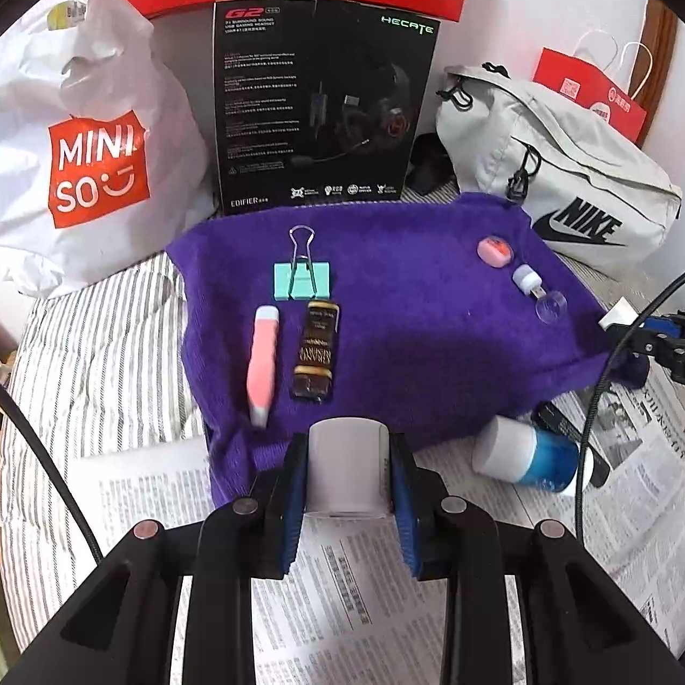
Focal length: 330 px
object width the small white paper roll located at (348, 450) (cm) = 2.6
the newspaper located at (348, 615) camera depth (cm) = 13.2
distance camera to the green binder clip located at (300, 279) (cm) = 24.1
